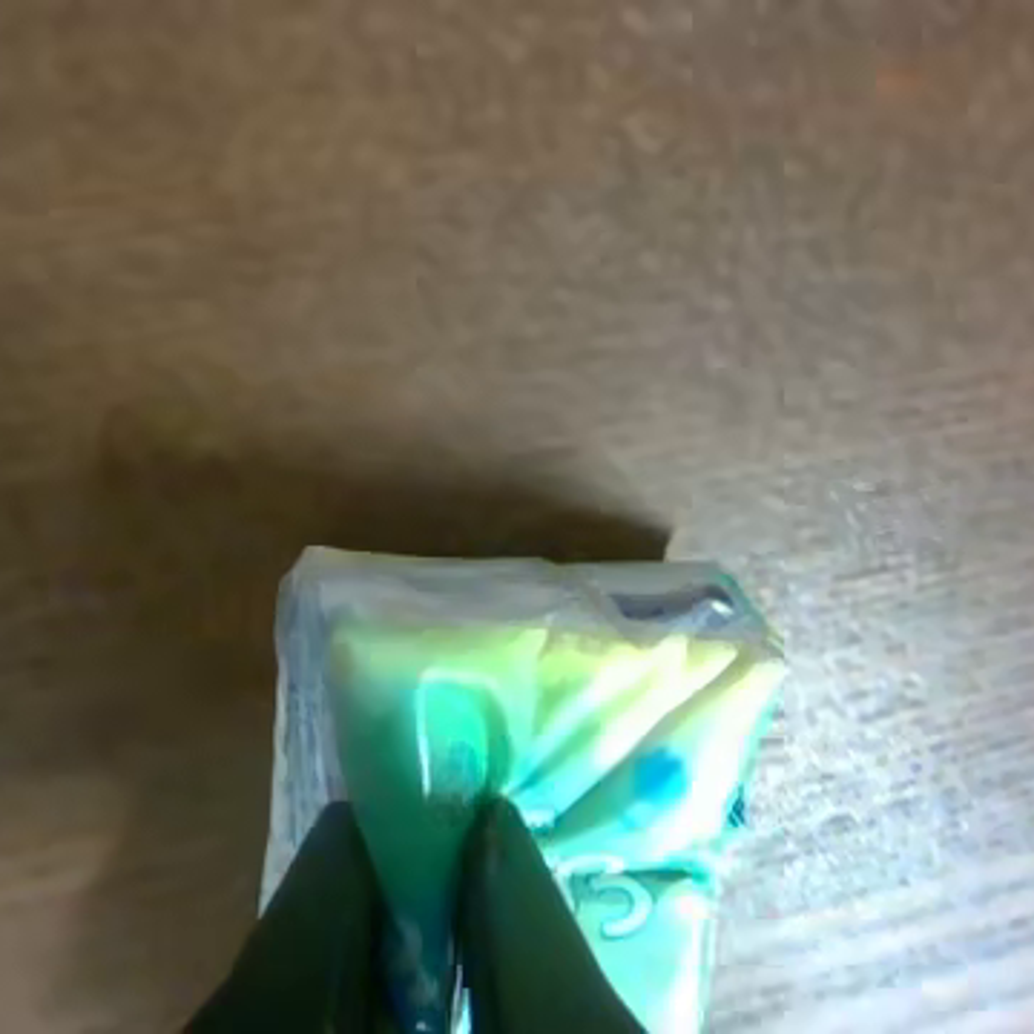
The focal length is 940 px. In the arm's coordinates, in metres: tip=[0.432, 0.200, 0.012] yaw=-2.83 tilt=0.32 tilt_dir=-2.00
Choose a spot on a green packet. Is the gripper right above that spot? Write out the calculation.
Green packet: pixel (552, 687)
Spot straight below the gripper: (406, 855)
Offset right in the picture ≈ 0.012 m
Offset up in the picture ≈ 0.019 m
Picture right, in the arm's axes = (cos(yaw), sin(yaw)) = (cos(-2.83), sin(-2.83)) = (-0.952, -0.307)
Picture up, in the arm's axes = (-sin(yaw), cos(yaw)) = (0.307, -0.952)
Move = offset right · picture right + offset up · picture up = 0.012 · (-0.952, -0.307) + 0.019 · (0.307, -0.952) = (-0.006, -0.022) m
Target = tip + move = (0.432, 0.200) + (-0.006, -0.022) = (0.426, 0.178) m
Distance to move = √((-0.006)² + (-0.022)²) = 0.023 m
Lined up (within 0.02 m)? 0.023 ≥ 0.02, so no
